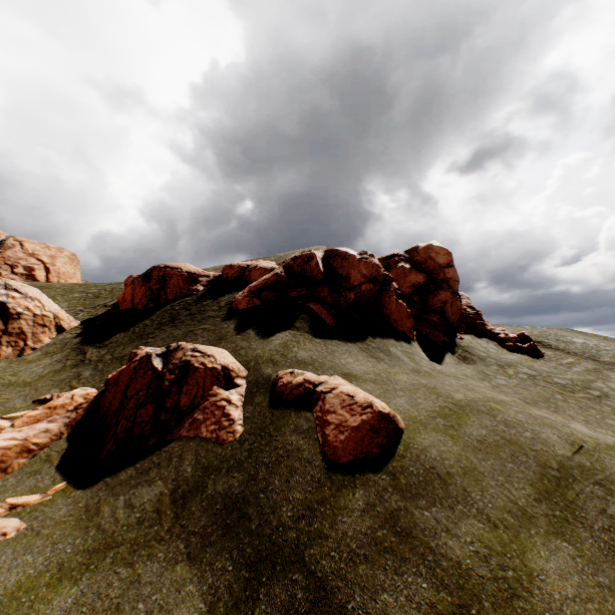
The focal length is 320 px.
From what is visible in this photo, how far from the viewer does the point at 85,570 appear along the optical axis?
7.55 metres

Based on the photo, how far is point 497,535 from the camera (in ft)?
25.7

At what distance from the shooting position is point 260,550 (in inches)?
296

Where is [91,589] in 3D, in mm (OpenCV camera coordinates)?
(-4857, 6353, 7168)

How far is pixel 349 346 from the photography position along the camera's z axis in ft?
53.0

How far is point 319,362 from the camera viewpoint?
1402 cm

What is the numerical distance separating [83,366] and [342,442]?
50.4 feet

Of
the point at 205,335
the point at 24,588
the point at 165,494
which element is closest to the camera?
the point at 24,588

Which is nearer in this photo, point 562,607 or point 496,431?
point 562,607

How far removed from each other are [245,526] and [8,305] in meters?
20.8

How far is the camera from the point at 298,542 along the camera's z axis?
24.6ft

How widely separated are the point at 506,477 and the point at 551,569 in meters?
2.42

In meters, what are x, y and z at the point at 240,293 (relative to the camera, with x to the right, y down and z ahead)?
(-4.31, -0.87, 20.48)

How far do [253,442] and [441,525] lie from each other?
5.67 meters

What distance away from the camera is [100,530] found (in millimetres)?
8446

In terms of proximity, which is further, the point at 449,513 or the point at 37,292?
the point at 37,292

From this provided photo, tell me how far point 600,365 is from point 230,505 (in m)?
28.5

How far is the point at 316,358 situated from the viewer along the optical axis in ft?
47.0

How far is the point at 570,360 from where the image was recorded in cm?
2476

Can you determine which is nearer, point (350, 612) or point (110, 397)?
point (350, 612)

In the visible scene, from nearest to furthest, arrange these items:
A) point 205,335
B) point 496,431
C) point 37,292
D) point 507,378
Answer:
point 496,431
point 205,335
point 507,378
point 37,292

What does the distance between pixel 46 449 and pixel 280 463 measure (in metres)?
8.70

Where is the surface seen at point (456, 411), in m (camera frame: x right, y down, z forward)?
(5.67, 3.98, 12.27)
